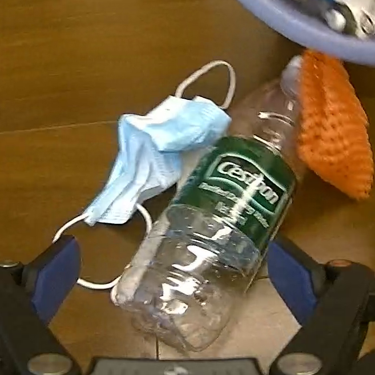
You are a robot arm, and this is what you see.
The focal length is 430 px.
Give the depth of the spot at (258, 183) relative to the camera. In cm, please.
23.0 cm.
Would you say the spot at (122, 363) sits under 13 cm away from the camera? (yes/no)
Yes.
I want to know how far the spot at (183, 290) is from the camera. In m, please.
0.208 m.
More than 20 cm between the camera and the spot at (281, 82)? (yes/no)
Yes.
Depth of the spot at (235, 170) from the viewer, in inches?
9.2 in.
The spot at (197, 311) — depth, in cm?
20.7 cm.
